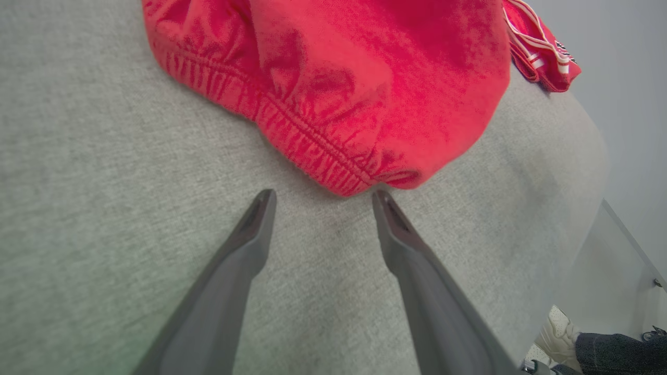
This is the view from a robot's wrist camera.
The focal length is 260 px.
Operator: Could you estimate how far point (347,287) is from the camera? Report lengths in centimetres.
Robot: approx. 10.7 centimetres
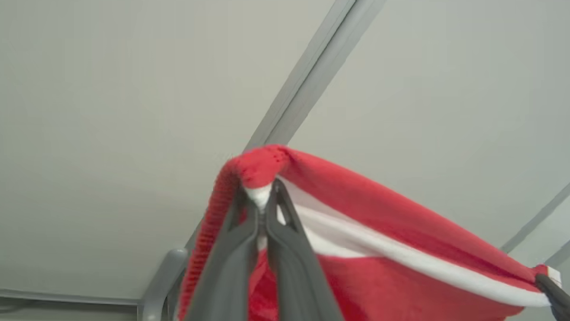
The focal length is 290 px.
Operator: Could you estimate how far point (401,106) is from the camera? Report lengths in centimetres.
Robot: approx. 57.6 centimetres
